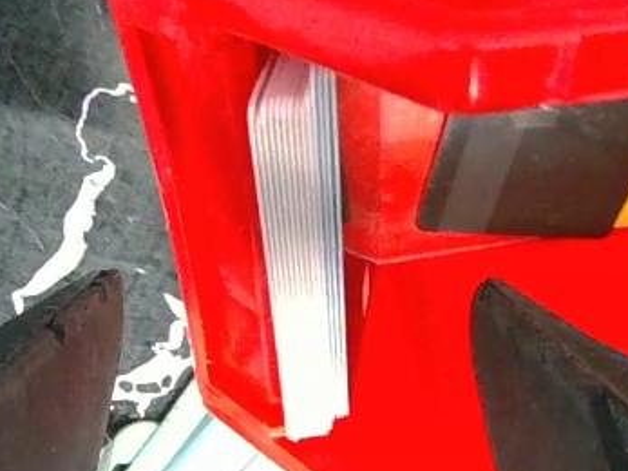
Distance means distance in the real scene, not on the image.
- How far apart, point to point, are pixel (x=509, y=142) and pixel (x=453, y=249)?
- Around 0.036m, point to point.
- If you measured straight from pixel (x=330, y=84) to pixel (x=118, y=462) with a ruler, what would you get?
- Just about 0.175m.
- How far back from the lens is pixel (x=509, y=142)?
- Roughly 0.178m from the viewpoint.
- distance pixel (x=364, y=0) and pixel (x=489, y=386)
- Best guess: 0.077m.
- please estimate depth for pixel (x=364, y=0)
- The camera is 0.089m from pixel (x=364, y=0).
- Estimate how far from the lens pixel (x=453, y=249) is.
- 0.203m from the camera.
